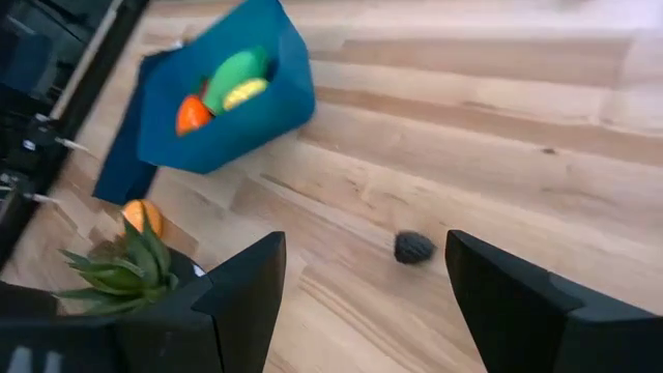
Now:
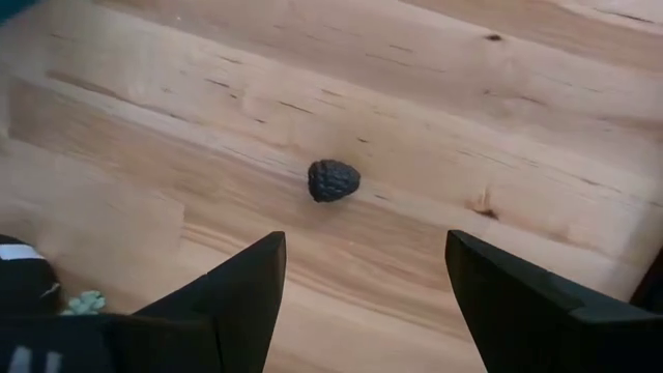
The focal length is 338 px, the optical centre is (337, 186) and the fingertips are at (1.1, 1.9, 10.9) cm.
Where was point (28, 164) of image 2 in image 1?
[230, 226]
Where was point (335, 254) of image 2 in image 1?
[410, 321]
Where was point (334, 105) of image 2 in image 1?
[422, 197]
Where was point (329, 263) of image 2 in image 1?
[404, 329]
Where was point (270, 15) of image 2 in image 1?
[388, 141]
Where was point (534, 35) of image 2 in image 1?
[584, 149]
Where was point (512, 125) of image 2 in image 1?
[575, 217]
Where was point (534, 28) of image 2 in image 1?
[583, 144]
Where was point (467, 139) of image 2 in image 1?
[533, 226]
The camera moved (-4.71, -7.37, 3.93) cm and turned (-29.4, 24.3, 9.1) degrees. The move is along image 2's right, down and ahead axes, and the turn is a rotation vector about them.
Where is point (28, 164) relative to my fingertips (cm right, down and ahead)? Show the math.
Match in image 1: (230, 226)
Lens distortion: small
Corrected for the turn = (230, 226) rotated by (29.4, -24.3, -9.1) degrees = (10, 66)
Disparity in y = 66 - 164 = -98 px
Pixels from centre = 66 - 186 = -120 px
Depth = (focal length * move down - pixels from centre * move ahead) / disparity = (338 * (-7.37) - (-120) * 3.93) / (-98) = (-2491.06 - (-471.6)) / (-98) = -2019.46 / (-98) = 20.6 cm
Right of the camera: about -19.2 cm
Down from the camera: about -1.4 cm
From the fingertips = (right, down, depth) - fingertips = (-19.2, -1.4, 20.6) - (1.1, 1.9, 10.9) = (-20.3, -3.3, 9.7) cm
Between the fingers? no
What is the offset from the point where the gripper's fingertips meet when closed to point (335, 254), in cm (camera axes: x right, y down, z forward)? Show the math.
Match in image 1: (410, 321)
Lens distortion: small
Corrected for the turn = (410, 321) rotated by (29.4, -24.3, -9.1) degrees = (267, 138)
Disparity in y = 138 - 254 = -116 px
Pixels from centre = 138 - 186 = -48 px
Depth = (focal length * move down - pixels from centre * move ahead) / disparity = (338 * (-7.37) - (-48) * 3.93) / (-116) = (-2491.06 - (-188.64)) / (-116) = -2302.42 / (-116) = 19.8 cm
Right of the camera = (x - centre x) * depth / focal length = (335 - 337) * 19.8 / 338 = -0.1 cm
Down from the camera = (y - centre y) * depth / focal length = (254 - 186) * 19.8 / 338 = 4.0 cm
From the fingertips = (right, down, depth) - fingertips = (-0.1, 4.0, 19.8) - (1.1, 1.9, 10.9) = (-1.2, 2.1, 8.9) cm
Between the fingers? no
